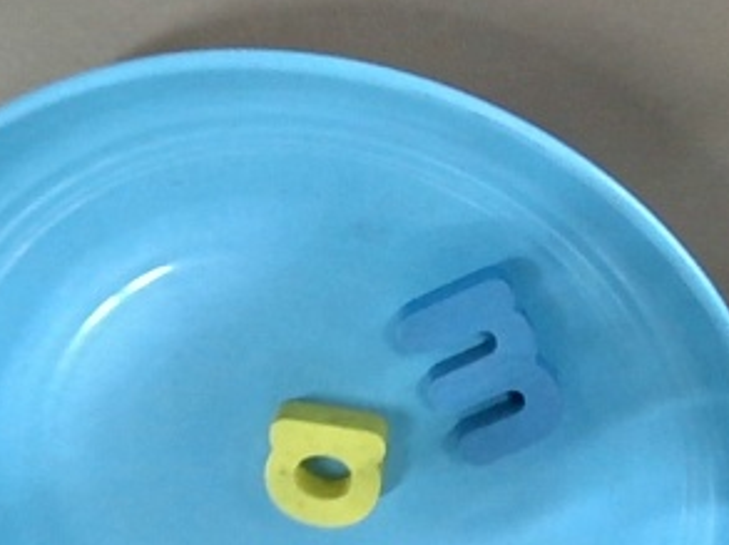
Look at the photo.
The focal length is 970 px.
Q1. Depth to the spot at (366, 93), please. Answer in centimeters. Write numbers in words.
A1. sixteen centimetres

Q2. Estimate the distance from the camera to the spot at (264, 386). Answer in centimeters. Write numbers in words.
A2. twenty centimetres

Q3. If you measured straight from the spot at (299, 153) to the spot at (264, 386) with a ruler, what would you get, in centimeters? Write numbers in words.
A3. five centimetres

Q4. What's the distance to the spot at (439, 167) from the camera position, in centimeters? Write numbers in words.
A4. eighteen centimetres

